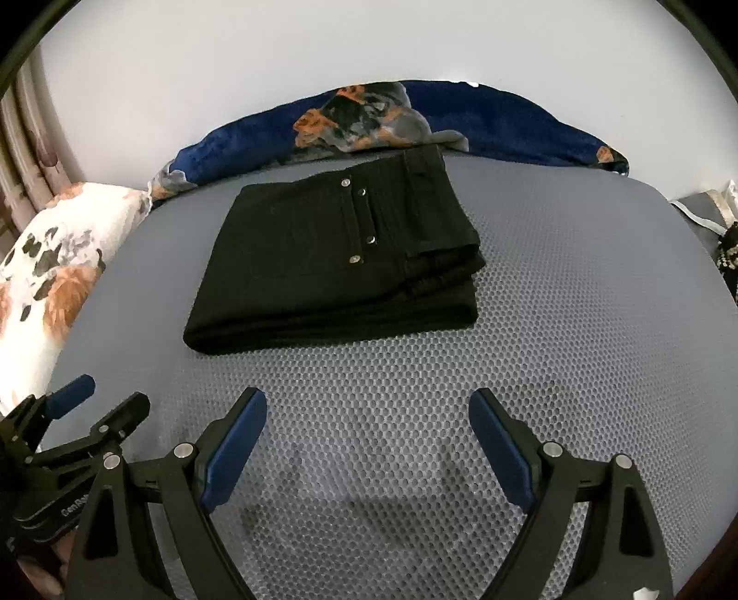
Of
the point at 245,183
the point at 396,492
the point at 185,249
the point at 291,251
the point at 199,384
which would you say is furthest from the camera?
the point at 245,183

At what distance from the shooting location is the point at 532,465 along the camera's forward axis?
0.063 metres

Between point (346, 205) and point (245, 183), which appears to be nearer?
point (346, 205)

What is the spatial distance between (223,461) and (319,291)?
15.6cm

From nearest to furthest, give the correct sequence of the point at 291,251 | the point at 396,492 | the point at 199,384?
1. the point at 396,492
2. the point at 199,384
3. the point at 291,251

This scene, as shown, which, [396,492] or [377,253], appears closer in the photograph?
[396,492]

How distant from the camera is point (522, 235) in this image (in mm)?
267

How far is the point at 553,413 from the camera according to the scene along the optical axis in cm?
16.1

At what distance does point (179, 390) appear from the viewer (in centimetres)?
21.4

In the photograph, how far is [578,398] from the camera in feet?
0.533

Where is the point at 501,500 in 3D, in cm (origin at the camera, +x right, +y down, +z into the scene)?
(8.4, 11.8, 13.7)

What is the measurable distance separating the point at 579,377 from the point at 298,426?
0.216 m

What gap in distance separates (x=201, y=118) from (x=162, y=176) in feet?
0.515

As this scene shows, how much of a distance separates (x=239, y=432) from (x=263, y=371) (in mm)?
138

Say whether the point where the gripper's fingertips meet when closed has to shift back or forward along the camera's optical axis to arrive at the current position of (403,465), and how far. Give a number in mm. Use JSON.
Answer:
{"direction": "forward", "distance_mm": 34}

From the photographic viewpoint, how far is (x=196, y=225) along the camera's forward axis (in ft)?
1.263

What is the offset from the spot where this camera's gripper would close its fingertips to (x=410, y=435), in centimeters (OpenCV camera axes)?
(2.7, 4.4, 4.4)

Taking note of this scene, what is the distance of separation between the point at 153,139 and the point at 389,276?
0.740 m

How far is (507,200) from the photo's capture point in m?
0.308

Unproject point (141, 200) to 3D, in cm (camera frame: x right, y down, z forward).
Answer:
(-53.1, -26.6, 46.9)

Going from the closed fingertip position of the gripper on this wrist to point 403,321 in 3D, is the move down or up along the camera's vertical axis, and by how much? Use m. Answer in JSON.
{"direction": "up", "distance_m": 0.031}

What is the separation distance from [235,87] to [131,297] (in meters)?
0.452

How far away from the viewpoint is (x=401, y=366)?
205 mm

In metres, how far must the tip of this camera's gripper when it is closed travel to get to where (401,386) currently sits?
0.072

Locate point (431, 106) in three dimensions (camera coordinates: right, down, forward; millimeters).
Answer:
(100, -321, 348)

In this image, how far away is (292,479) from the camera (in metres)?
0.164
